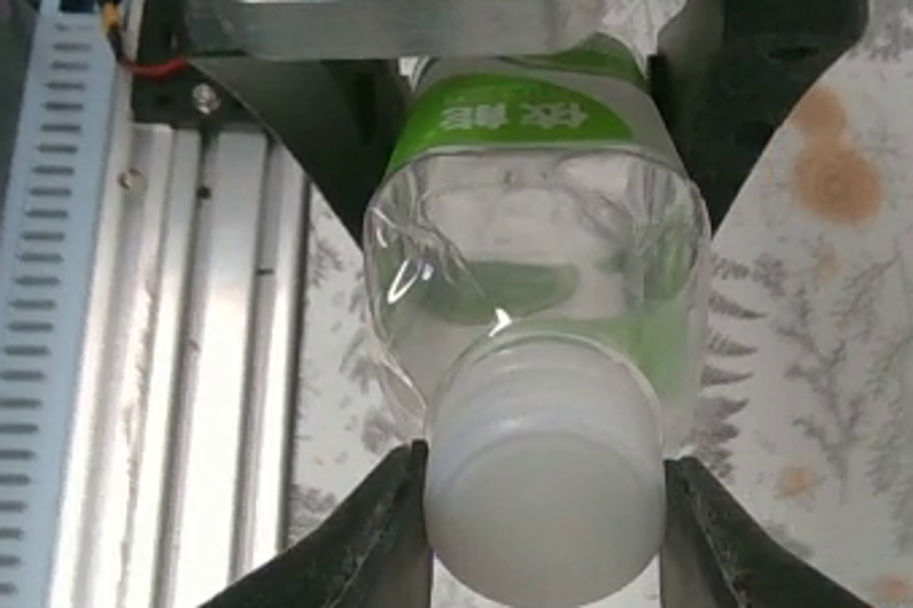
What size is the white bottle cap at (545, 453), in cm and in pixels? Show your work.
Actual size ≈ 3.6 cm
Edge pixels: (545, 334), (545, 606)
Size in the image = 606 - 334 = 272 px
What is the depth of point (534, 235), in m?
0.15
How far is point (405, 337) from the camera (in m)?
0.16
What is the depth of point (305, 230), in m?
0.49
